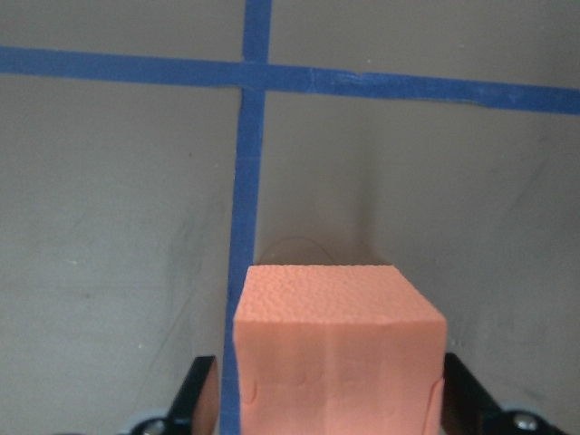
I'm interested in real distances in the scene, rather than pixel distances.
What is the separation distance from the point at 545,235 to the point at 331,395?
0.115 meters

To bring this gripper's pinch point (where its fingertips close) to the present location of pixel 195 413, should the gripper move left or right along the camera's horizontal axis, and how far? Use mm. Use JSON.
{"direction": "left", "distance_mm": 37}

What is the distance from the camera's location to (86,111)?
0.164m

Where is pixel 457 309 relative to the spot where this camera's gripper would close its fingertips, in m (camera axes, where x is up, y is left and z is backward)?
(0.020, -0.058, -0.017)

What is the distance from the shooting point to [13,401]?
18.2 cm

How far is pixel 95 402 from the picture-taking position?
0.598 feet

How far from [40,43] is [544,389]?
0.826ft

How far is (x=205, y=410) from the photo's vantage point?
0.117 m

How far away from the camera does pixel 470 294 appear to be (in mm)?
176

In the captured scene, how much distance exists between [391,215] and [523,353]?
85 millimetres

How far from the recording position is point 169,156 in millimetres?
167

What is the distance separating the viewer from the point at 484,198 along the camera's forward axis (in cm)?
17.1

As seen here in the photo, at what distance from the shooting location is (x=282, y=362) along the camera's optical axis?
0.120 m

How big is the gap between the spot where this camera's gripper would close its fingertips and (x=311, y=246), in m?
0.048

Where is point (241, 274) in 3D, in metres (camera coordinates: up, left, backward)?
(-0.023, 0.021, -0.174)

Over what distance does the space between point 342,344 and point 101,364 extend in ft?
0.382

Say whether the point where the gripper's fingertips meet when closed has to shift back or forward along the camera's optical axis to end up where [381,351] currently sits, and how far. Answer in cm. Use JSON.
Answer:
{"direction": "back", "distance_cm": 4.2}

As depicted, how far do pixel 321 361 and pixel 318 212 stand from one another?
0.067 metres

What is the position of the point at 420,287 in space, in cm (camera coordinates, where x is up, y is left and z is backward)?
(-2.9, -5.4, -17.6)

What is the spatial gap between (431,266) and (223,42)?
0.122 m

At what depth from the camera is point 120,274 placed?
0.571 ft

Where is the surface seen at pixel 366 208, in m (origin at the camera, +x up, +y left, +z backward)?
(0.004, -0.031, -0.171)
